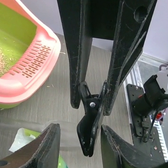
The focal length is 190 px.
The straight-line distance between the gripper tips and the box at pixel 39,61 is 12.9in.
